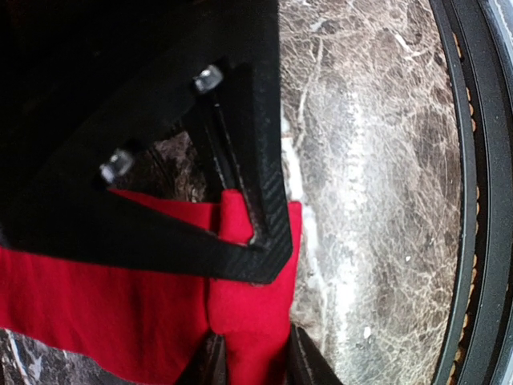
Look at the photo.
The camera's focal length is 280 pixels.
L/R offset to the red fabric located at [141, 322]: Left 4.4cm
